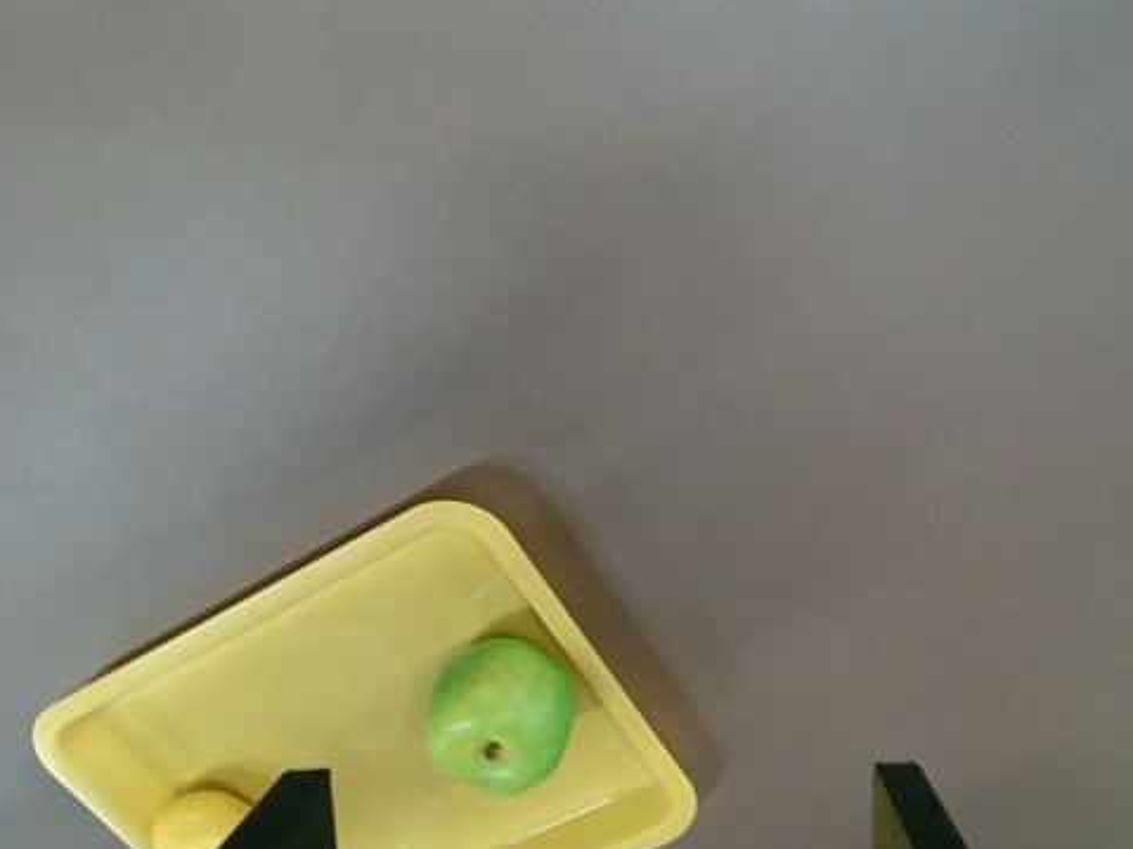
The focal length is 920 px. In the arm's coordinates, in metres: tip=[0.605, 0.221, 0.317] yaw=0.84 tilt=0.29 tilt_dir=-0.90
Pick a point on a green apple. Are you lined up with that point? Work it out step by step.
Green apple: pixel (505, 701)
Where the gripper would land: (668, 318)
Error right in the image ≈ -0.085 m
Error up in the image ≈ -0.190 m
Image right, in the arm's axes = (cos(yaw), sin(yaw)) = (cos(0.84), sin(0.84)) = (0.667, 0.745)
Image up, in the arm's axes = (-sin(yaw), cos(yaw)) = (-0.745, 0.667)
Move = error right * image right + error up * image up = -0.085 * (0.667, 0.745) + (-0.190) * (-0.745, 0.667) = (0.085, -0.190) m
Target = tip + move = (0.605, 0.221) + (0.085, -0.190) = (0.690, 0.031) m
Distance to move = sqrt(0.085^2 + (-0.190)^2) = 0.208 m
Lined up (within 0.02 m)? 0.208 >= 0.02, so no
